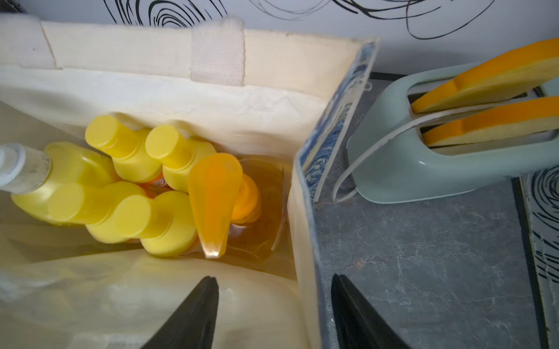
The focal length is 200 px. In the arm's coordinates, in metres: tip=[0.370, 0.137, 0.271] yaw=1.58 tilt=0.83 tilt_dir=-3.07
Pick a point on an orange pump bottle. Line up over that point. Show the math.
Orange pump bottle: at (217, 196)
Going straight down, the gripper lands at: (285, 263)
Gap right in the picture ≈ -0.031 m
Gap up in the picture ≈ 0.040 m
Picture right, in the arm's axes = (cos(yaw), sin(yaw)) = (cos(1.58), sin(1.58)) = (-0.009, 1.000)
Picture up, in the arm's axes = (-sin(yaw), cos(yaw)) = (-1.000, -0.009)
Move = gap right * picture right + gap up * picture up = -0.031 * (-0.009, 1.000) + 0.040 * (-1.000, -0.009) = (-0.040, -0.031) m
New position = tip + move = (0.370, 0.137) + (-0.040, -0.031) = (0.330, 0.106) m
Length of the move = sqrt((-0.040)^2 + (-0.031)^2) = 0.051 m
Lined up already (within 0.02 m)? 0.051 >= 0.02, so no
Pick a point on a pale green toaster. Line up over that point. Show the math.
Pale green toaster: at (423, 169)
Going straight down, the gripper lands at: (285, 263)
Gap right in the picture ≈ 0.157 m
Gap up in the picture ≈ 0.097 m
Picture right, in the arm's axes = (cos(yaw), sin(yaw)) = (cos(1.58), sin(1.58)) = (-0.009, 1.000)
Picture up, in the arm's axes = (-sin(yaw), cos(yaw)) = (-1.000, -0.009)
Move = gap right * picture right + gap up * picture up = 0.157 * (-0.009, 1.000) + 0.097 * (-1.000, -0.009) = (-0.098, 0.156) m
New position = tip + move = (0.370, 0.137) + (-0.098, 0.156) = (0.272, 0.293) m
Length of the move = sqrt((-0.098)^2 + 0.156^2) = 0.184 m
Lined up already (within 0.02 m)? 0.184 >= 0.02, so no
